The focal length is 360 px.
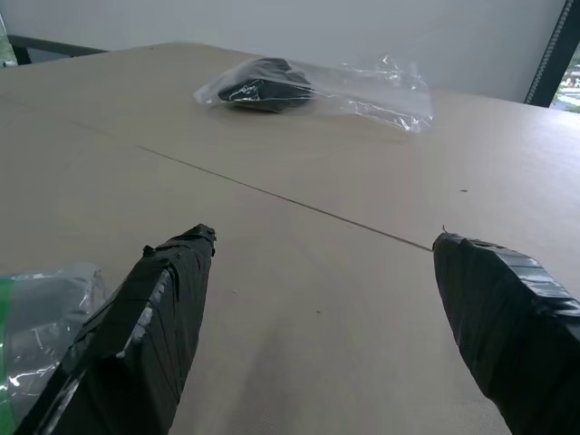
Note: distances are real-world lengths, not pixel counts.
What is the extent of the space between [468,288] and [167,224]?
171mm

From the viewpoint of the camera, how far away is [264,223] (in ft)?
0.708

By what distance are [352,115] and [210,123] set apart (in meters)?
0.146

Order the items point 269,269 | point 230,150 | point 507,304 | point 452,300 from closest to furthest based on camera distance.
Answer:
point 507,304 → point 452,300 → point 269,269 → point 230,150

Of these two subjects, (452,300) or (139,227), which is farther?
(139,227)

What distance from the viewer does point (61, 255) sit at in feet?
0.599

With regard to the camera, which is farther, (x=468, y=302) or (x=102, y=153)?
(x=102, y=153)

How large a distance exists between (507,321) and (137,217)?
0.198 m

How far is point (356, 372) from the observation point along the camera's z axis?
0.136 meters

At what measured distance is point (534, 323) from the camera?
0.062m

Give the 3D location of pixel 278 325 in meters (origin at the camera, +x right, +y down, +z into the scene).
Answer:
(-0.003, 0.046, 0.153)

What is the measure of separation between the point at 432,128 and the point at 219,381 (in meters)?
0.322

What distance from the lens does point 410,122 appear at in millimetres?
346

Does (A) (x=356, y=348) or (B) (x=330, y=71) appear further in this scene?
(B) (x=330, y=71)

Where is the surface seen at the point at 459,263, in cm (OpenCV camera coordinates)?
(4.3, 1.1, 8.8)

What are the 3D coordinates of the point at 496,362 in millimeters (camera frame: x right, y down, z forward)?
(42, 29, 71)

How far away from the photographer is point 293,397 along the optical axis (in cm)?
12.7

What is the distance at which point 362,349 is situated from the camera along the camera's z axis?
145 millimetres

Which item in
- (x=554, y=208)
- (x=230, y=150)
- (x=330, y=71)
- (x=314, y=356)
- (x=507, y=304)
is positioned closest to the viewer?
(x=507, y=304)

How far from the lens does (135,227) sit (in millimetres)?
207

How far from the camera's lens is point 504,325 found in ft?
0.225

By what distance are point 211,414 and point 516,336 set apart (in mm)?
98

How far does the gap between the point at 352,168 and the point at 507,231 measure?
11.5 cm
